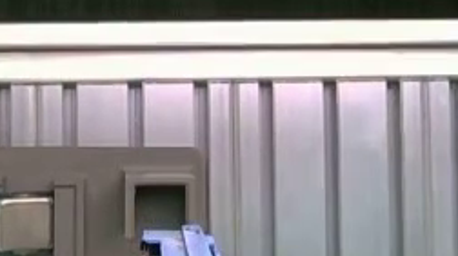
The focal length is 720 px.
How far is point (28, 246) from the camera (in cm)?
41.4
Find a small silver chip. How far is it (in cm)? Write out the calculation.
Location: (20, 215)
Edges: (23, 195), (23, 255)
Size in pixels = 255 − 195 = 60 px
True size ≈ 3.4 cm
Depth = focal length × true size / size in pixels = 720 × 3.4 / 60 = 40.8 cm
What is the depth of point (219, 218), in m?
0.436
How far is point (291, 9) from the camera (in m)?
1.261
